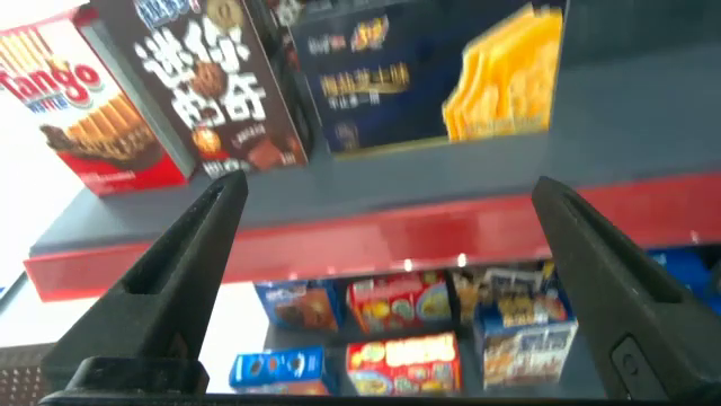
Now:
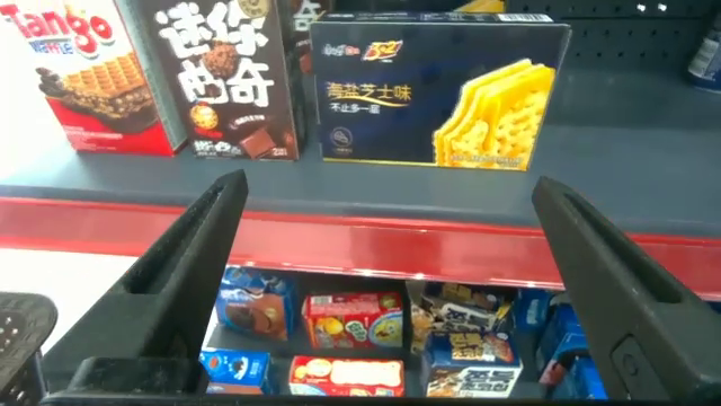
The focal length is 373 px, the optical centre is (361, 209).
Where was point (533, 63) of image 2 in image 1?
[536, 12]
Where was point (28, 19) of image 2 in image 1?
[19, 83]
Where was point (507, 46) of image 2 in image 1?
[502, 0]
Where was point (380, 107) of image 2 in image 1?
[379, 96]
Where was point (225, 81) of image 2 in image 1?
[218, 101]
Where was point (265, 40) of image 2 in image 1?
[246, 51]
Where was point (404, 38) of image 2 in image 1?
[390, 18]
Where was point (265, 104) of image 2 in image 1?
[262, 115]
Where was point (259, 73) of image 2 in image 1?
[249, 87]
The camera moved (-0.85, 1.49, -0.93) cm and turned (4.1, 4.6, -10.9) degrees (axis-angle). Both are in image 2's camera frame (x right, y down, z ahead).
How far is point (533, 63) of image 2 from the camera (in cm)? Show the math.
In image 1: (536, 12)
Lens distortion: small
Without the rotation = (536, 12) rotated by (-4.1, -4.6, 10.9) degrees = (525, 82)
Disparity in y = 82 - 63 = 19 px
Pixels from centre = 82 - 209 = -127 px
Depth = (focal length * move down - pixels from centre * move ahead) / disparity = (373 * 1.49 - (-127) * (-0.93)) / 19 = (555.77 - 118.11) / 19 = 437.66 / 19 = 23.0 cm
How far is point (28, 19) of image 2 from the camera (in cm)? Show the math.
In image 1: (19, 83)
Lens distortion: small
Without the rotation = (19, 83) rotated by (-4.1, -4.6, 10.9) degrees = (1, 36)
Disparity in x = 1 - 28 = -27 px
Pixels from centre = 1 - 361 = -360 px
Depth = (focal length * move right - pixels from centre * move ahead) / disparity = (373 * (-0.85) - (-360) * (-0.93)) / (-27) = (-317.05 - 334.8) / (-27) = -651.85 / (-27) = 24.1 cm
